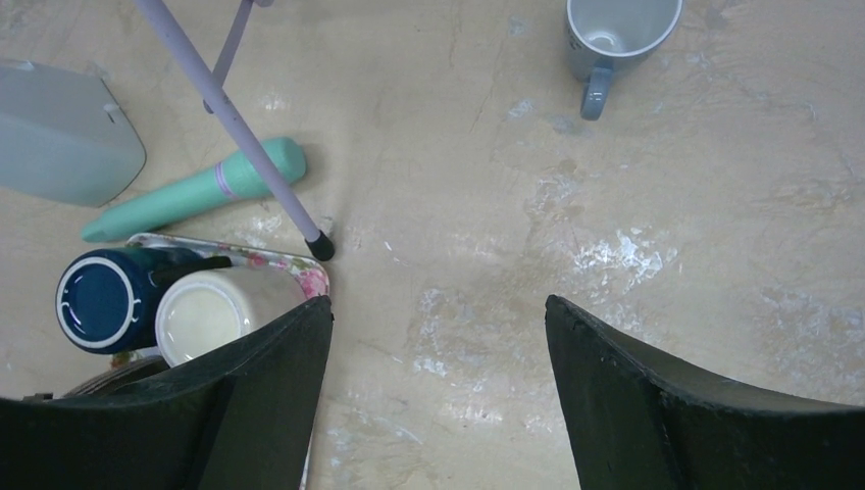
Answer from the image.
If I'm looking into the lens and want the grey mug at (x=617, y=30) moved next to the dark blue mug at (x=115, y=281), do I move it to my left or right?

right

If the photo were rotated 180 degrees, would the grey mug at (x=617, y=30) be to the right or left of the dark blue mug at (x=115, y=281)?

left

